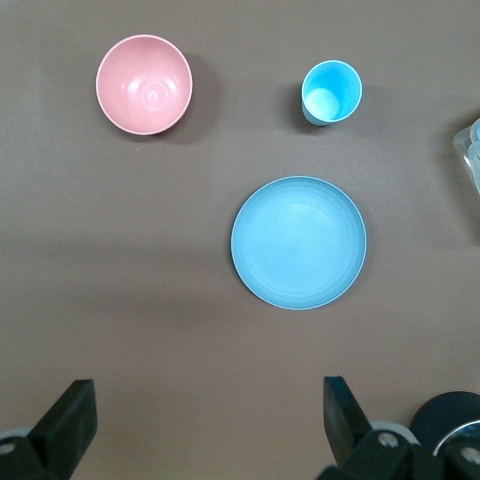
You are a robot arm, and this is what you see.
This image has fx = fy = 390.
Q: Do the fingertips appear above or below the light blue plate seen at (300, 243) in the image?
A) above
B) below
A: B)
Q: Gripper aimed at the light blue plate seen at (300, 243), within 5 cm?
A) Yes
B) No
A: B)
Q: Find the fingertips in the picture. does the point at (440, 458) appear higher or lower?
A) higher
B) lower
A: B)
